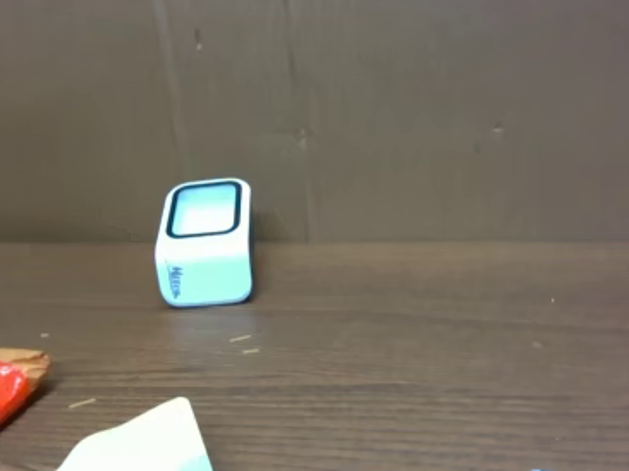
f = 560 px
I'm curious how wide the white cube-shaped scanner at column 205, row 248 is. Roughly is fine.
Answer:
3in
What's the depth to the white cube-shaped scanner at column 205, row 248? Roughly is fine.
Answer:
20in
